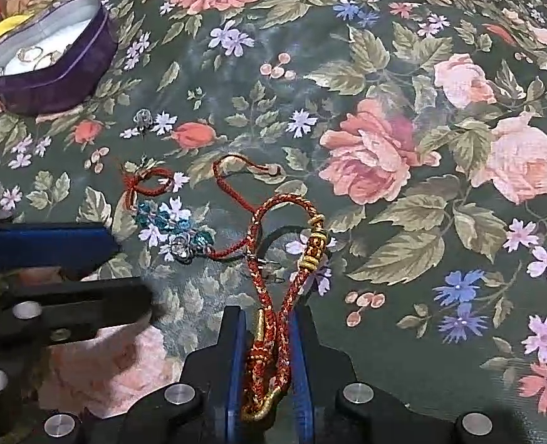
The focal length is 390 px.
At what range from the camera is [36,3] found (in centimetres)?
71.0

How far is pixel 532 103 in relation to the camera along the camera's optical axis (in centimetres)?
14.2

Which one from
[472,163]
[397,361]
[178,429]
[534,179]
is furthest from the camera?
[472,163]

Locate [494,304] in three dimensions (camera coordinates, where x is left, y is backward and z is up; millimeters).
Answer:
(-61, -93, -22)

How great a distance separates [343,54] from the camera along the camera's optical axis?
0.610 feet

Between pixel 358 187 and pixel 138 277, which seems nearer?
pixel 138 277

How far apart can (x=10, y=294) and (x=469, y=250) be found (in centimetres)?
14.4

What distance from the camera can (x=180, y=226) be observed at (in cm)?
15.6

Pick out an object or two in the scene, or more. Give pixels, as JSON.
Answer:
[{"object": "thinner red string bracelet", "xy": [151, 183]}]

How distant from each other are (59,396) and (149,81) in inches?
6.83

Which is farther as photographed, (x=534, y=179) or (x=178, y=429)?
(x=534, y=179)

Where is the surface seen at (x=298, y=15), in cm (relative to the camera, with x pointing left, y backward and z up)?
(-1.5, -19.4, 11.5)

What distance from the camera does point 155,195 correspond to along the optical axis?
165mm

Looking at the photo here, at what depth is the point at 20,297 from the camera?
0.318ft

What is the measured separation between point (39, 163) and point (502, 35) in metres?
0.280

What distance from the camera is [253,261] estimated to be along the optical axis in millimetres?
141

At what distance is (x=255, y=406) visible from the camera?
102 millimetres

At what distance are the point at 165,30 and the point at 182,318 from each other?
0.178 m
